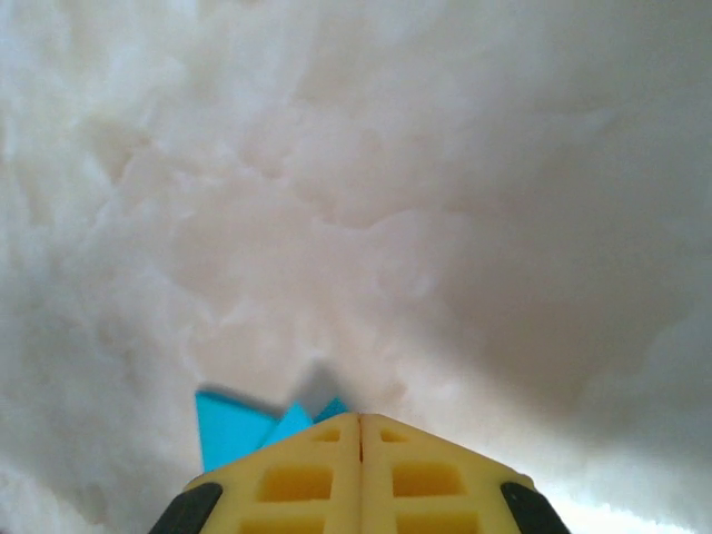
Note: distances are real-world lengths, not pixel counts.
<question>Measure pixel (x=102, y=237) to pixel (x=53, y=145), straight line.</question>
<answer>About 5.5 cm.</answer>
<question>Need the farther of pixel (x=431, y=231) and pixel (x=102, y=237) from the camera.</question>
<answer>Pixel (x=102, y=237).</answer>
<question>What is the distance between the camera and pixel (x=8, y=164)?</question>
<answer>About 23.6 cm.</answer>
